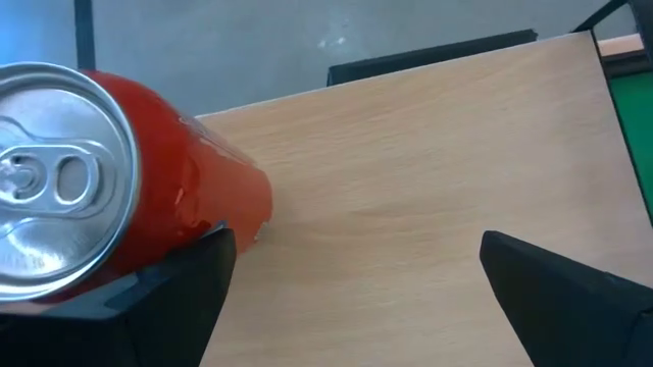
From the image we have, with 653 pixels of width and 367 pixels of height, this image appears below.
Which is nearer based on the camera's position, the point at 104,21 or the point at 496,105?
the point at 496,105

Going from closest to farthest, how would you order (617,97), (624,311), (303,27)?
(624,311), (617,97), (303,27)

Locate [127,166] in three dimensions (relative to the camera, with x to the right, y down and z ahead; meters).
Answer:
(-0.049, -0.005, 0.080)

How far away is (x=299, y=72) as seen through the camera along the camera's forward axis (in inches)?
47.05

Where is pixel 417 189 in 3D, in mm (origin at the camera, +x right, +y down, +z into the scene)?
(52, 1, 193)

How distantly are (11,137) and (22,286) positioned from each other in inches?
1.48

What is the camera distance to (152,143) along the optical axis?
0.083 metres

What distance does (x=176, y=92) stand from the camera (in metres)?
1.210

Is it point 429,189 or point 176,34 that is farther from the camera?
point 176,34

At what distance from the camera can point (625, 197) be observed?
18.8 centimetres

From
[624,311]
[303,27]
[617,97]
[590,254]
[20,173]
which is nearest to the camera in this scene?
[624,311]

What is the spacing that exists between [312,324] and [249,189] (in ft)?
0.300

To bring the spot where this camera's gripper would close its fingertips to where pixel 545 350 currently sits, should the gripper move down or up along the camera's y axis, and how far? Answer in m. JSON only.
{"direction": "down", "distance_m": 0.021}

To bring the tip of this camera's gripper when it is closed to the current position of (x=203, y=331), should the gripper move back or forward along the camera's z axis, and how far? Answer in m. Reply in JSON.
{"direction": "back", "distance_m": 0.024}

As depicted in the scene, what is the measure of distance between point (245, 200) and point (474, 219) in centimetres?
13.0

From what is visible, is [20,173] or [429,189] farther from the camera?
[429,189]

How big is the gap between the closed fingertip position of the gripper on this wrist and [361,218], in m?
0.084

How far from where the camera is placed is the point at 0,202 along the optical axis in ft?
0.267

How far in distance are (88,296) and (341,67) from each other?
71.0 centimetres

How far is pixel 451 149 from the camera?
195mm

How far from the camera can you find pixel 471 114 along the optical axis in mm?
196

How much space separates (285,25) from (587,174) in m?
1.225

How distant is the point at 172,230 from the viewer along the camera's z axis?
0.290ft

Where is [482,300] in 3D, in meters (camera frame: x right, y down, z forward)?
(0.086, 0.064, 0.186)

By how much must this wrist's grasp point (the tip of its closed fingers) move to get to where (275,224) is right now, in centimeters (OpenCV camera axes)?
(-4.1, 0.3, 8.4)

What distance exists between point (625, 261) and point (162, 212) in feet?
0.772

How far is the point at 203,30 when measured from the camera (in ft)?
4.043
